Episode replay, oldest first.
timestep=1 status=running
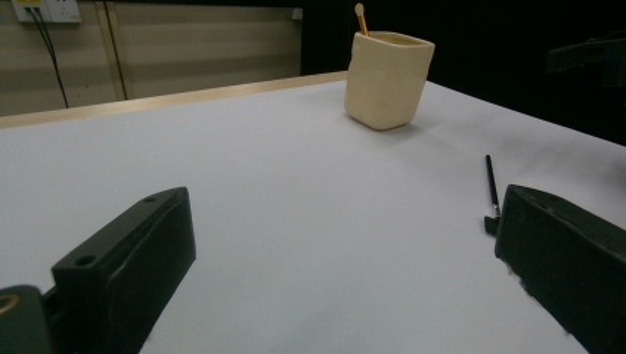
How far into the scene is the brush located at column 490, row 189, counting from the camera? 33.0 cm
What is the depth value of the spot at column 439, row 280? 22.3 cm
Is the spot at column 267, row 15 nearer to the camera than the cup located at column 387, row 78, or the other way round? The cup located at column 387, row 78
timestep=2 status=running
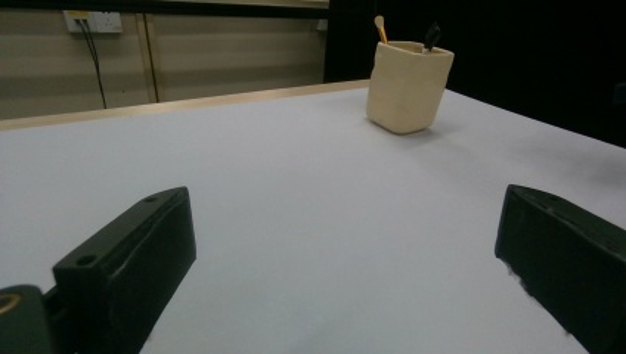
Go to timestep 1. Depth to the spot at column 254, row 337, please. 17.5 cm
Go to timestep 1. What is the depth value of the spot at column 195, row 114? 40.9 cm
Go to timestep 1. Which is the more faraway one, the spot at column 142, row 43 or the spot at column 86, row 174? The spot at column 142, row 43
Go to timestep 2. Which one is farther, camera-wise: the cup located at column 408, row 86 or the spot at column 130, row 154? The cup located at column 408, row 86
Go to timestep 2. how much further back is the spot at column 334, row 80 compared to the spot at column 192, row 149 112.3 cm
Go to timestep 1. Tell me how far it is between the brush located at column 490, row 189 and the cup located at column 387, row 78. 17.0 cm
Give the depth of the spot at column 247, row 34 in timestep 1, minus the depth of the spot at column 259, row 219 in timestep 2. 130.5 cm
